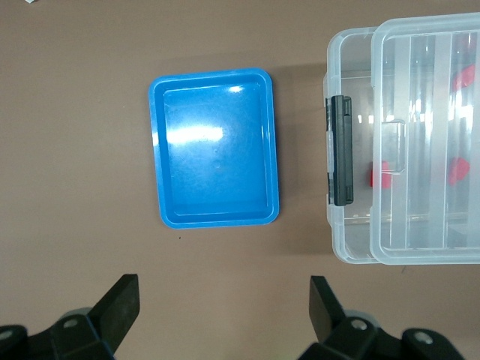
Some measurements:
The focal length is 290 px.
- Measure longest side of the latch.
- Around 17.8 cm, longest side.
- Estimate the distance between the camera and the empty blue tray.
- Maybe 63.8 cm.
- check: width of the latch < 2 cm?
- no
